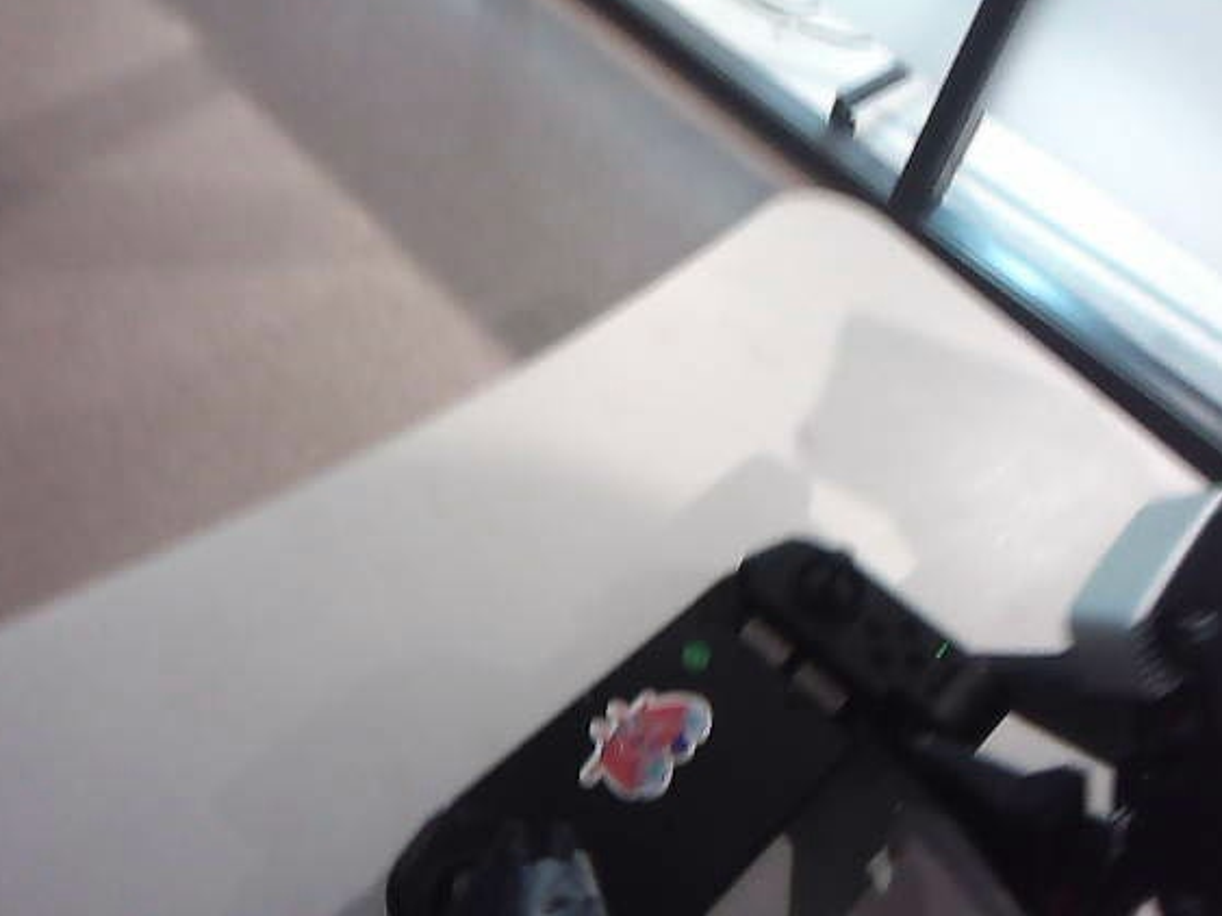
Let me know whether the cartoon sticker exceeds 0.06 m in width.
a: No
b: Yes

a

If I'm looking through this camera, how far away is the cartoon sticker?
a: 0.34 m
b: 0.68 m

a

